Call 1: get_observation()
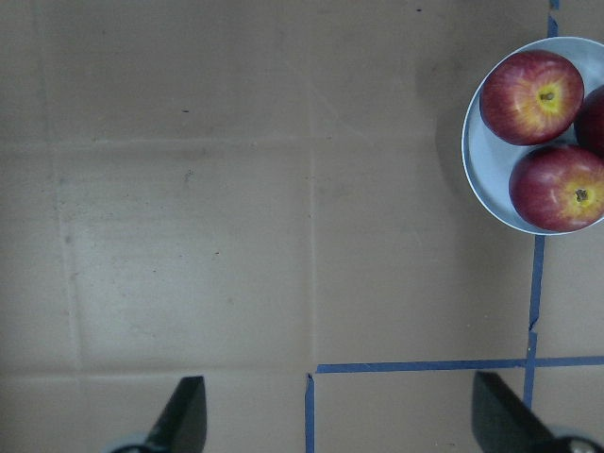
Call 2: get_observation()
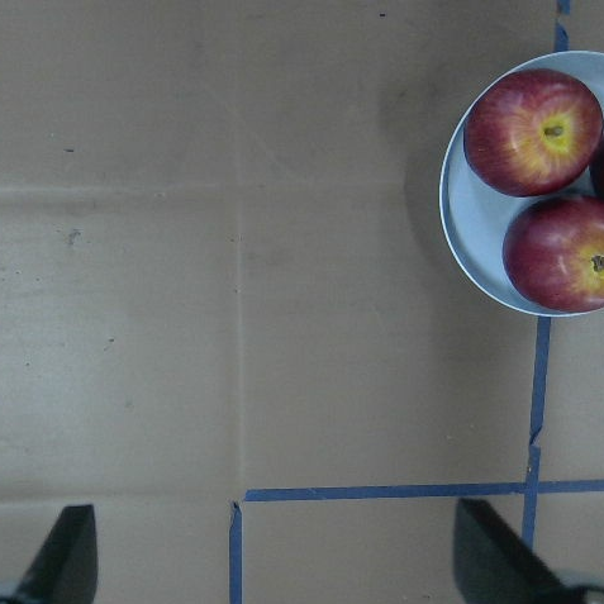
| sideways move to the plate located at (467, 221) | Right 15.8 cm. |
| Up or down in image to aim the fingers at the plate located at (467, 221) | Up. |
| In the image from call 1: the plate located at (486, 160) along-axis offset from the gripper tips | 27.4 cm. |
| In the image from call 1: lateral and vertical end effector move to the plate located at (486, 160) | Right 16.1 cm, up 9.5 cm. |
